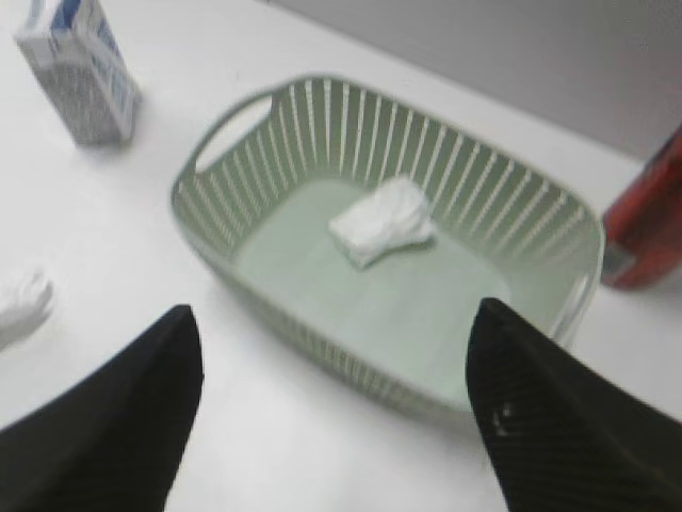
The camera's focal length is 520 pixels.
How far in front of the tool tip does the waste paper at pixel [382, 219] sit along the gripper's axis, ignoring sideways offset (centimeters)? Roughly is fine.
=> Depth-wise, along the approach, the waste paper at pixel [382, 219] lies in front of the fingers by 21 cm.
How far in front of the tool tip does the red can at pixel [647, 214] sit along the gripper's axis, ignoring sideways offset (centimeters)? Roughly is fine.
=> Depth-wise, along the approach, the red can at pixel [647, 214] lies in front of the fingers by 17 cm.
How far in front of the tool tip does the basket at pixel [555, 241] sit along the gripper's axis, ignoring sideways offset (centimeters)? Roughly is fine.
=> Depth-wise, along the approach, the basket at pixel [555, 241] lies in front of the fingers by 16 cm.
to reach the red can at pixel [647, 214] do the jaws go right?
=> Yes.
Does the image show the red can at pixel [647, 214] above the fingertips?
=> Yes.
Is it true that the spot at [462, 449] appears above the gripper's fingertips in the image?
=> No.
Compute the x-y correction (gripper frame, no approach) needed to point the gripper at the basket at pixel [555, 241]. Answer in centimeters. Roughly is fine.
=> The in-plane displacement from the gripper axis to the basket at pixel [555, 241] amounts to 12 cm to the right and 5 cm down.
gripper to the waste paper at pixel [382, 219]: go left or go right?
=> Relative to the gripper, the waste paper at pixel [382, 219] is on the right.
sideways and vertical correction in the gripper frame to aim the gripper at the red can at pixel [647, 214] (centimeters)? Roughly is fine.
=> The sideways and vertical offset from the gripper's axis to the red can at pixel [647, 214] is 17 cm to the right and 4 cm down.
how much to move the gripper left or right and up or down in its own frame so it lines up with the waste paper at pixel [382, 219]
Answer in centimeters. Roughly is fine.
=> The sideways and vertical offset from the gripper's axis to the waste paper at pixel [382, 219] is 3 cm to the right and 5 cm down.
